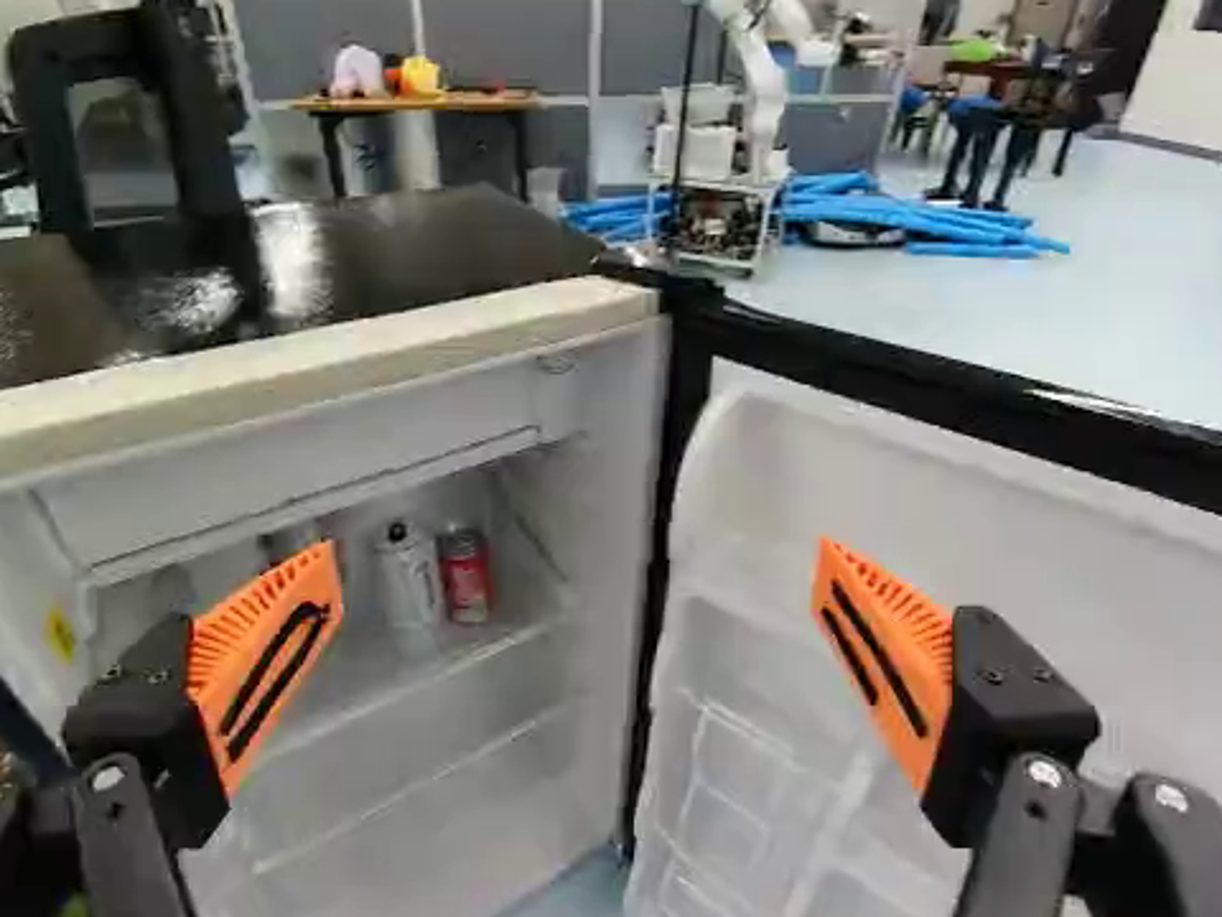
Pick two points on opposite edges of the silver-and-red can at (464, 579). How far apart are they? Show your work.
Actual size: about 10.4 cm
Edge pixels: (464, 528), (464, 622)
Size in the image = 622 - 528 = 94 px
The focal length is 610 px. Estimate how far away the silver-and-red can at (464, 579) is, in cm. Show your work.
Distance from the camera = focal length * actual size / size in the image = 610 * 10.4 / 94 = 67.5 cm
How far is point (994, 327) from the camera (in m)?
2.297
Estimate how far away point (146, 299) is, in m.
0.382
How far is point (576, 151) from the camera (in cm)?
318.1
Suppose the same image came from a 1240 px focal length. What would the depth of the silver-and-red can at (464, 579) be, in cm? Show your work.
Distance from the camera = focal length * actual size / size in the image = 1240 * 10.4 / 94 = 137.2 cm
